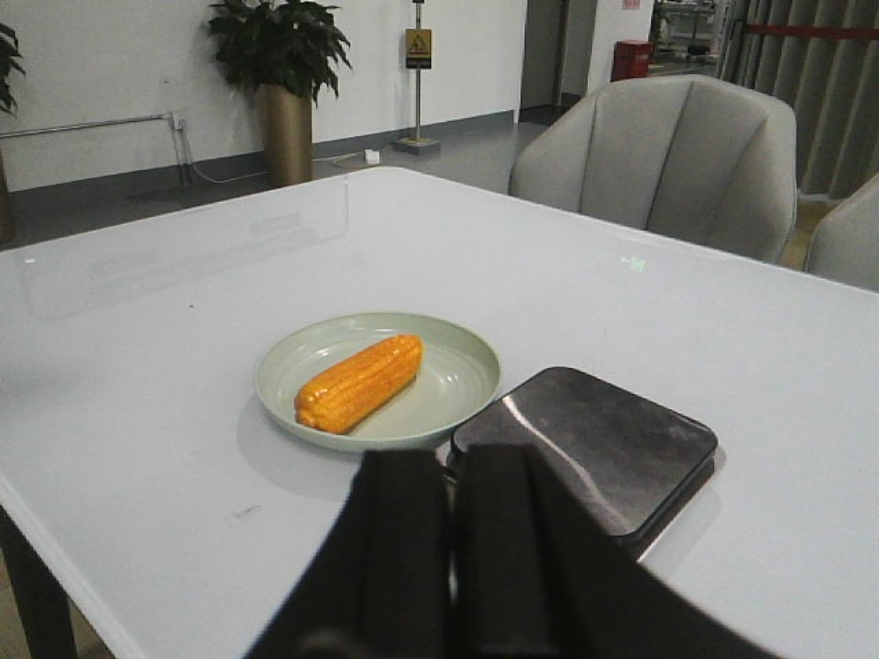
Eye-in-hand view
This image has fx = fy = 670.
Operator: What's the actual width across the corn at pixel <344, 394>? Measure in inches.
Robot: 1.7 inches.
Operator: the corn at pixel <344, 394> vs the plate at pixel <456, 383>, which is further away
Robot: The plate.
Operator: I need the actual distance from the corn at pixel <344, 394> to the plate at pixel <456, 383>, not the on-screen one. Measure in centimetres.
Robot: 11.3 centimetres.
